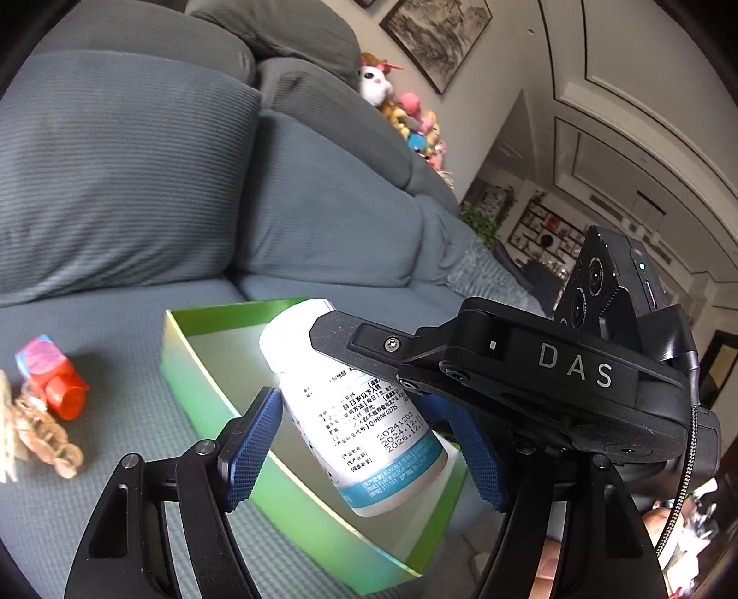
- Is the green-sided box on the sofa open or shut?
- The box is open at the top.
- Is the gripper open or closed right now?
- Partly open, around a bottle
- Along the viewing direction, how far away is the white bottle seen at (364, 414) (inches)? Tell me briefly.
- Roughly 3.8 inches from the viewpoint.
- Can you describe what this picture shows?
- A black gripper marked DAS holds a white bottle over a green-sided box on a grey-blue sofa, with a small red object nearby and stuffed toys in the background.
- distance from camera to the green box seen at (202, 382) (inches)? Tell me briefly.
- Close to 6.8 inches.
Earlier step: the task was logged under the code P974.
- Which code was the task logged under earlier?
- P974
